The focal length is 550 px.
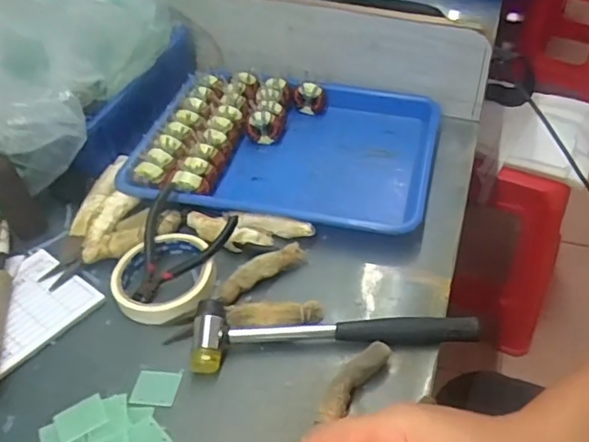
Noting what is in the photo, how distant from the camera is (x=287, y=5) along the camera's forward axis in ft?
2.234

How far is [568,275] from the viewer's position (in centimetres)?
146.4

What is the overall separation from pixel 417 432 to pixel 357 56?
54.8 centimetres

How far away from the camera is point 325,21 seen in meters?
0.680

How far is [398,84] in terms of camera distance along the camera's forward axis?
731mm

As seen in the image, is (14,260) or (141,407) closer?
(141,407)

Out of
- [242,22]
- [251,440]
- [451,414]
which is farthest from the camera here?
[242,22]

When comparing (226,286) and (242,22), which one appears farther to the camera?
(242,22)

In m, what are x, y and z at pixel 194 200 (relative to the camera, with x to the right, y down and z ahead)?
(-0.102, -0.021, 0.601)

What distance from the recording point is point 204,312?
48.4 cm

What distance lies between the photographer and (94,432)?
447 mm

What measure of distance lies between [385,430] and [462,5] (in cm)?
93.8

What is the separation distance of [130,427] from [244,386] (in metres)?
0.091

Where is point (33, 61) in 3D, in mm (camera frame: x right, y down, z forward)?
(-243, -150, 571)

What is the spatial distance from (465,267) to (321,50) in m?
0.643

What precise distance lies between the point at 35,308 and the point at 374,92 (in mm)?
457

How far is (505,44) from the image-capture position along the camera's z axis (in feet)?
8.150

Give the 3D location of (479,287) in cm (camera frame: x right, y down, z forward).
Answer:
(41.9, 15.0, 119.1)

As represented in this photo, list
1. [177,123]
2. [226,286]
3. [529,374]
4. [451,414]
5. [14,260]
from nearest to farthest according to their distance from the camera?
[451,414]
[226,286]
[14,260]
[177,123]
[529,374]

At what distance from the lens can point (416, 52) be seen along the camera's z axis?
26.48 inches

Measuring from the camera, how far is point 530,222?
107.1 cm

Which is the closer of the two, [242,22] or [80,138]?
[80,138]

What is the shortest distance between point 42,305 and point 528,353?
1.124 m
